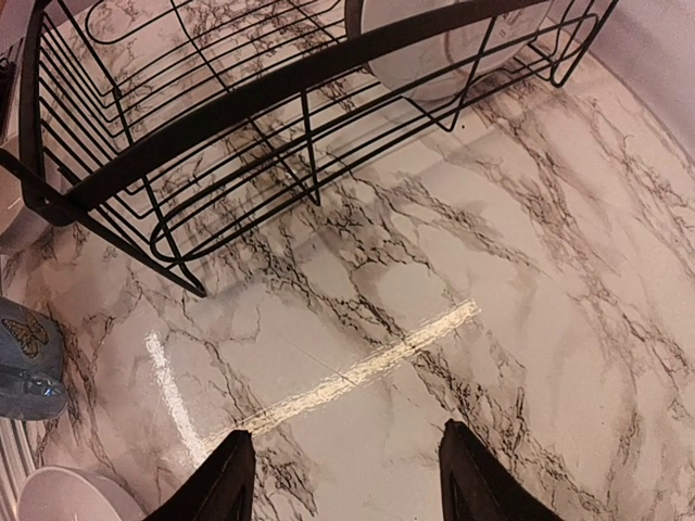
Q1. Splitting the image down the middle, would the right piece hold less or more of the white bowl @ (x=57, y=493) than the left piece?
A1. Less

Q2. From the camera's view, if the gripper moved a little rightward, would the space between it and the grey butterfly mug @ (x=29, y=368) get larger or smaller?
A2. Larger

